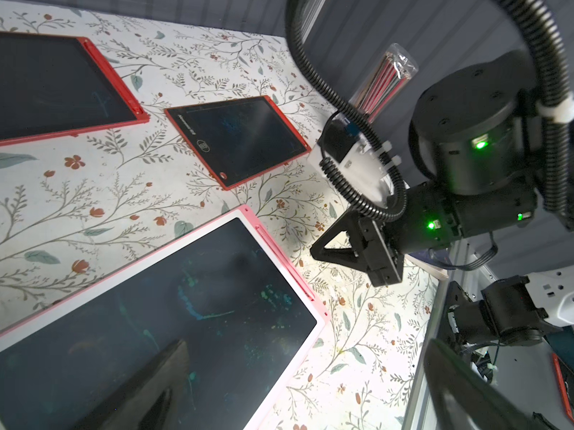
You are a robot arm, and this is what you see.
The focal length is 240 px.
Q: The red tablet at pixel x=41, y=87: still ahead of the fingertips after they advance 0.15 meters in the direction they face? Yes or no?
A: yes
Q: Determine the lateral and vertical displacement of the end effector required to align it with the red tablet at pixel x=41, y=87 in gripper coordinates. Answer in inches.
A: left: 11.5 inches, up: 3.3 inches
